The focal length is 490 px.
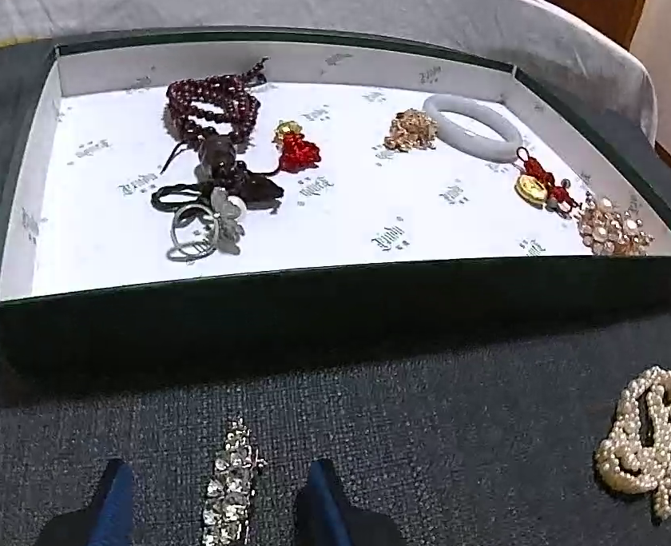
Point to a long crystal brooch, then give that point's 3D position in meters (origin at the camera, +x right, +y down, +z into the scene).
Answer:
[232, 500], at (-0.024, 0.055, 0.109)

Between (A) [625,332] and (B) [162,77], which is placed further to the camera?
(B) [162,77]

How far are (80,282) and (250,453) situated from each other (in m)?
0.085

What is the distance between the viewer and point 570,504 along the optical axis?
5.37 inches

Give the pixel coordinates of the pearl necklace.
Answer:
(628,470)

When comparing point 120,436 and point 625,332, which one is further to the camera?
point 625,332

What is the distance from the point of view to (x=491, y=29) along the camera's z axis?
1.643 ft

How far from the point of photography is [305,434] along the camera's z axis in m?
0.134

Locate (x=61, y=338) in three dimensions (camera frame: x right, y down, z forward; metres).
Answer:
(-0.072, 0.016, 0.115)

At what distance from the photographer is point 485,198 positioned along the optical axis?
24.9 centimetres

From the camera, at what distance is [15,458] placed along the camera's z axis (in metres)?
0.106

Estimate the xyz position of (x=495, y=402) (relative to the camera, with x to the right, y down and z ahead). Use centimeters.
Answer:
(5.6, 4.1, 15.8)

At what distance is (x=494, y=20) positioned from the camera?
19.52 inches

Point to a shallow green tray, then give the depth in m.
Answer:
(341, 305), 0.143 m

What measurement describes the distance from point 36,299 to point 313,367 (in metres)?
0.084

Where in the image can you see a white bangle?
(473, 124)

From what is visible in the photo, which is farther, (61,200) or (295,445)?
(61,200)

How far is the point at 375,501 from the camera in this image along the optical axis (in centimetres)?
12.4

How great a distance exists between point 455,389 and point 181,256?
0.106 m

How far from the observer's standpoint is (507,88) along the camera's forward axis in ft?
1.169

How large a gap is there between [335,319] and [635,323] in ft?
0.546
